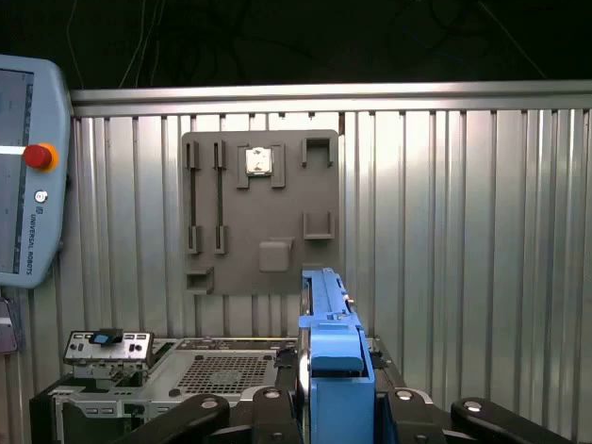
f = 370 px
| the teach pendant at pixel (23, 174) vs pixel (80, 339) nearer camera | pixel (80, 339) |
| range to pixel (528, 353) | 50 centimetres |
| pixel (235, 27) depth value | 131 centimetres |
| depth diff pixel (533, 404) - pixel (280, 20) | -80 centimetres |
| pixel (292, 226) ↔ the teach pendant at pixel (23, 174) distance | 36 centimetres |
